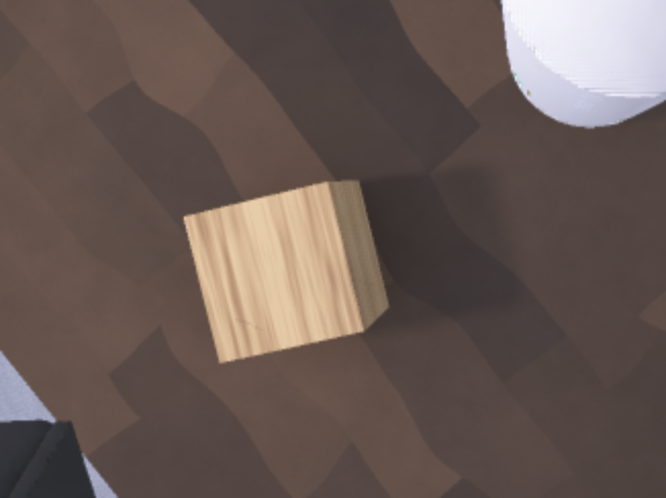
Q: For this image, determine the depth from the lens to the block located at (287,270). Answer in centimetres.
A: 26.1 cm
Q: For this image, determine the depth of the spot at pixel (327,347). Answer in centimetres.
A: 31.1 cm
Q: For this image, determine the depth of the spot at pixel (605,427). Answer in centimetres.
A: 29.0 cm
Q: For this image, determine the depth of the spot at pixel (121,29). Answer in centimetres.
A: 31.8 cm
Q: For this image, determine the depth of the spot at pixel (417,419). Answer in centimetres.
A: 30.6 cm
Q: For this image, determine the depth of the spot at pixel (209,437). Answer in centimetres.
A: 32.5 cm
